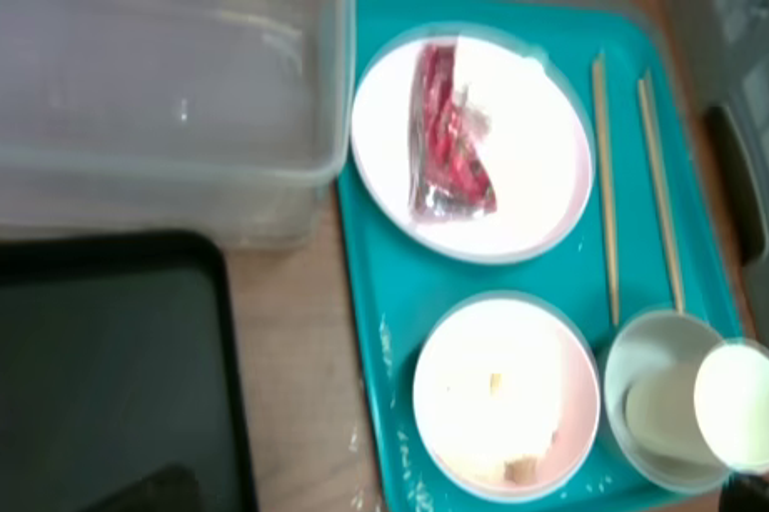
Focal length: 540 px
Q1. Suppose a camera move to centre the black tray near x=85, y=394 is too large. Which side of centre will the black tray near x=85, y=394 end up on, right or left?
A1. Right

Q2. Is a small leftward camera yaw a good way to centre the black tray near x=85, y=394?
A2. Yes

